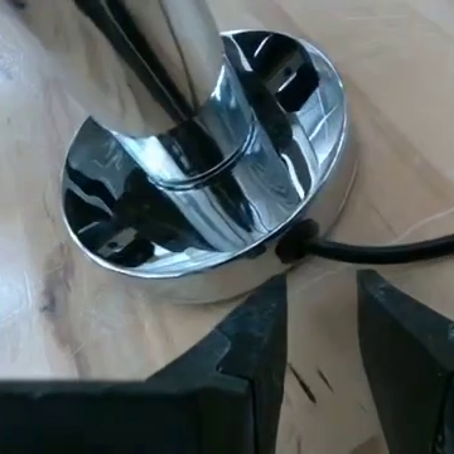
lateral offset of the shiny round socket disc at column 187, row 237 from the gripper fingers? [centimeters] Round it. Left by 4cm.
